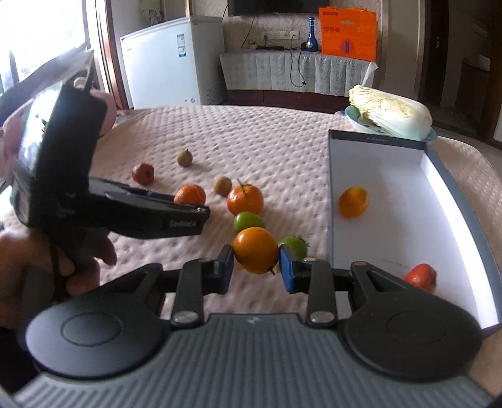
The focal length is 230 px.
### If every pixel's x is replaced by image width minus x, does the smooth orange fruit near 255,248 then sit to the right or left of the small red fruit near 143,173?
left

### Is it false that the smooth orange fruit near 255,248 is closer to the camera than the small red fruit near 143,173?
no

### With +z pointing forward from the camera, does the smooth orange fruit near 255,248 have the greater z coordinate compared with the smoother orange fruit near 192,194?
no

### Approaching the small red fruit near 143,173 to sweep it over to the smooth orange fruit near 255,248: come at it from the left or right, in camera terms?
left

